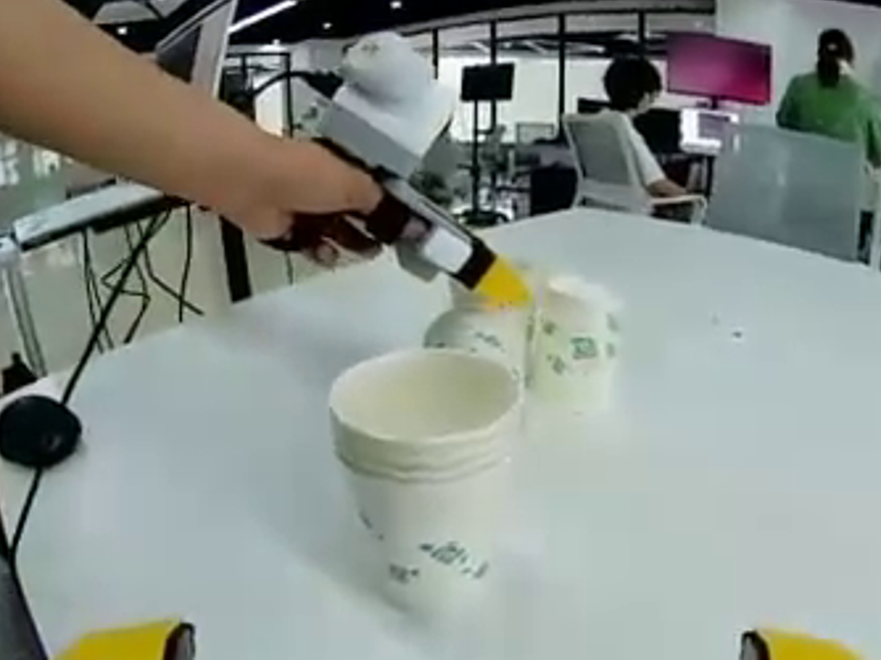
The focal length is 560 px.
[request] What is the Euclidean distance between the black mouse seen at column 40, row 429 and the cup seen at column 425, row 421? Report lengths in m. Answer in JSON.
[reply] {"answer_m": 0.319}
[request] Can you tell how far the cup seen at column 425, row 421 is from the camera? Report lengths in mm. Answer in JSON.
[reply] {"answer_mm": 239}
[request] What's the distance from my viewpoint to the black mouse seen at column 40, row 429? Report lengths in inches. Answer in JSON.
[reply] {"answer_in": 13.1}
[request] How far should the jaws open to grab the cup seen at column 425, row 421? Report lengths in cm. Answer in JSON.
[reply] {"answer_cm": 5.8}
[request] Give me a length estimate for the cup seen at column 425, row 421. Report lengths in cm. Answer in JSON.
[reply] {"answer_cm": 11.3}
